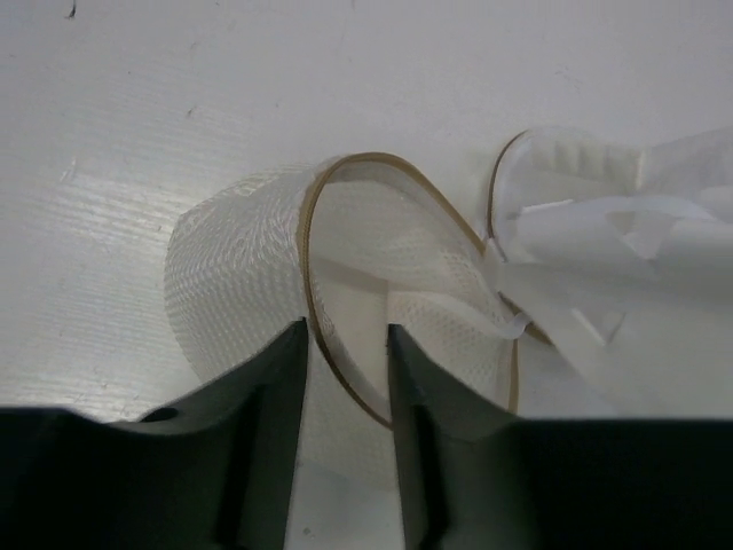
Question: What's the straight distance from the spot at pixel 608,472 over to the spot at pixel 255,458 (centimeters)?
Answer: They're about 6.4 centimeters apart.

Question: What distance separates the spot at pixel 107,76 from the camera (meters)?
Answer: 0.248 meters or so.

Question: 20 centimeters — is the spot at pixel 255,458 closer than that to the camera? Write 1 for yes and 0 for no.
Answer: 1

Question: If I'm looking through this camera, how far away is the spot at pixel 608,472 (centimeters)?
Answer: Roughly 3.1 centimeters.

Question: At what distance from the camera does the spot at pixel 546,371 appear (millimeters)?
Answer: I'd estimate 317 millimeters.

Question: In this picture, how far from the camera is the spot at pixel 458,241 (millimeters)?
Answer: 262 millimeters or so.

